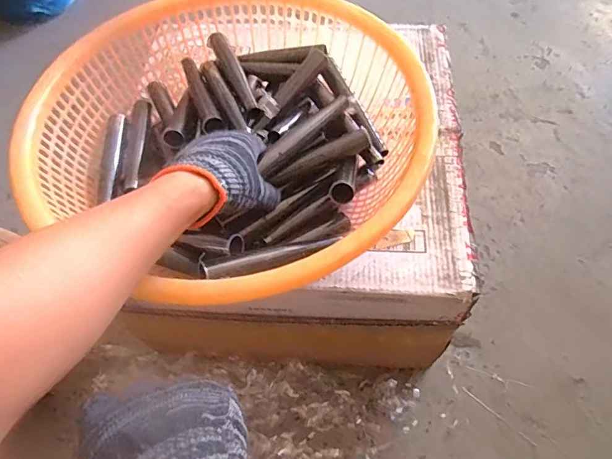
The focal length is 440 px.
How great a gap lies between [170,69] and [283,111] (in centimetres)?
18.1

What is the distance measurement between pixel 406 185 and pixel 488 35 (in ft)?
2.888

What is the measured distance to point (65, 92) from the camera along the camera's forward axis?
1.593 feet

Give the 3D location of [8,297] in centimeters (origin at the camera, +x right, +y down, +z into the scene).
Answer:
(-14.0, 3.2, 20.9)

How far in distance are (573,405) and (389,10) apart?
0.956 metres

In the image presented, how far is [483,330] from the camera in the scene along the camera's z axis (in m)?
0.736

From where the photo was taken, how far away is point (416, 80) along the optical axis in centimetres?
44.5

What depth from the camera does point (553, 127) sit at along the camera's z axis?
0.929 meters

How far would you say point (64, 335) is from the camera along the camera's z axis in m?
0.231

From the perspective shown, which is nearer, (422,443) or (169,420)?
(169,420)

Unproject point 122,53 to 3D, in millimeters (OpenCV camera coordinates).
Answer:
(-220, -211, 531)

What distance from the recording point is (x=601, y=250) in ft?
2.577

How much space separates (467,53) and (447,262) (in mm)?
758

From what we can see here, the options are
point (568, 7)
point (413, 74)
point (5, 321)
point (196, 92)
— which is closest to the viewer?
point (5, 321)

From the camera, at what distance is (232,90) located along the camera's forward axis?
50.9 cm

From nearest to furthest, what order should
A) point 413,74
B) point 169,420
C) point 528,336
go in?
point 169,420
point 413,74
point 528,336

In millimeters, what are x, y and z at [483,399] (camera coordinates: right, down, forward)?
(274, 262, 685)

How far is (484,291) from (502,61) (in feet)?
1.897

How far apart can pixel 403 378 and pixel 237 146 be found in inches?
19.03

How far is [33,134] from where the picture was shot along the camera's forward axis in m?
0.438

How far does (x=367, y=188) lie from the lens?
20.09 inches

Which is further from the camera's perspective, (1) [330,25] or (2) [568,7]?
(2) [568,7]

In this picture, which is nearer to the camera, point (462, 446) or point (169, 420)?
point (169, 420)
